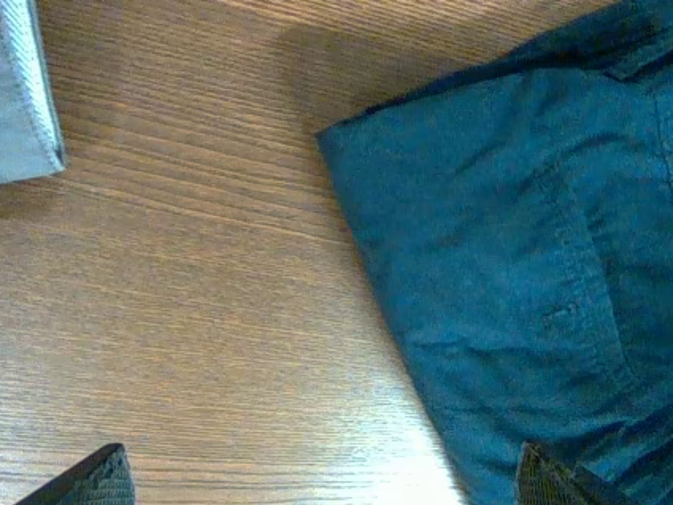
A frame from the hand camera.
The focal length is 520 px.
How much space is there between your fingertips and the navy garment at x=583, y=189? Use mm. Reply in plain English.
Straight-line range from the fingertips to the navy garment: 260 millimeters.
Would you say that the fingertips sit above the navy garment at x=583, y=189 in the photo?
No.
